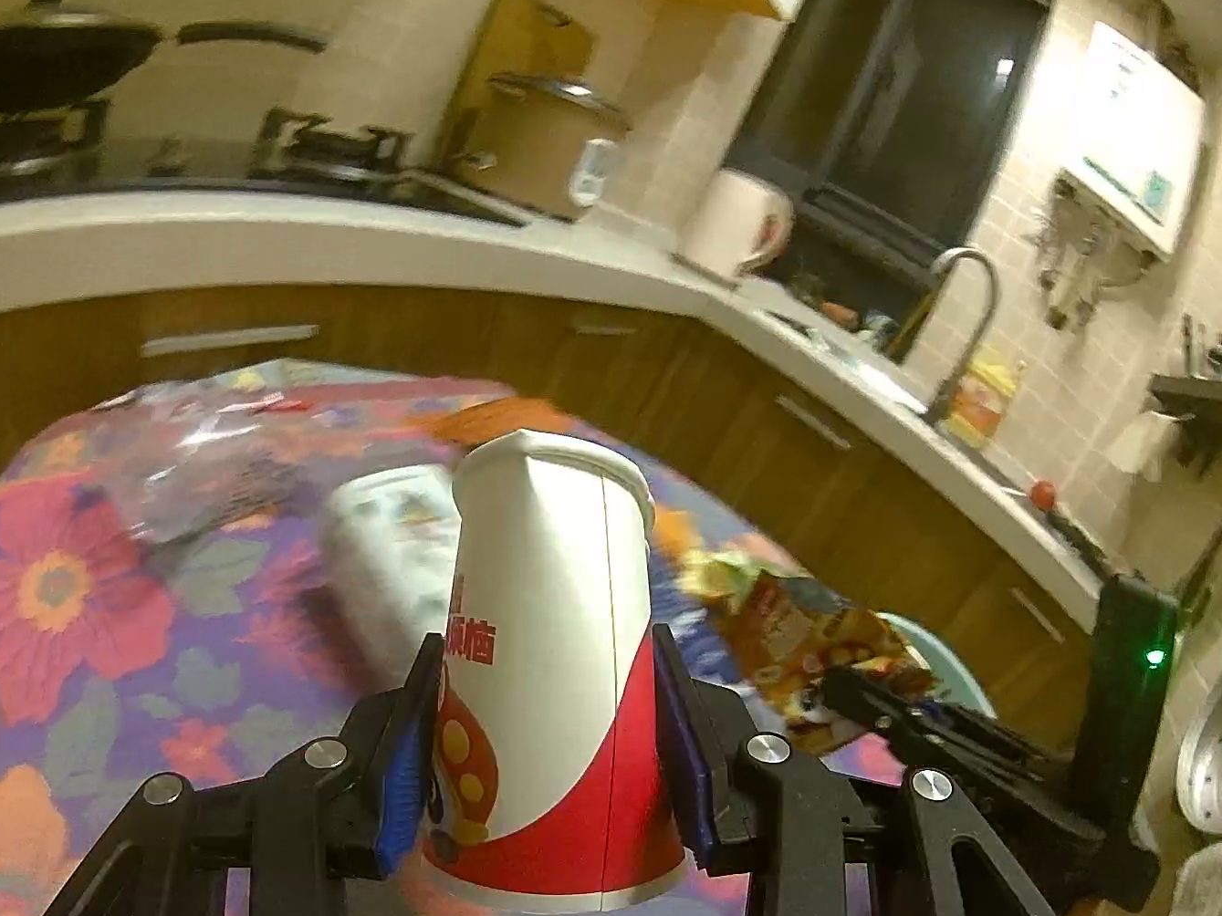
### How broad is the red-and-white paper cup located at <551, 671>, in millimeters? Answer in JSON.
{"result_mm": 36}

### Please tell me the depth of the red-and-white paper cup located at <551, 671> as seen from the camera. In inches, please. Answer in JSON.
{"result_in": 3}

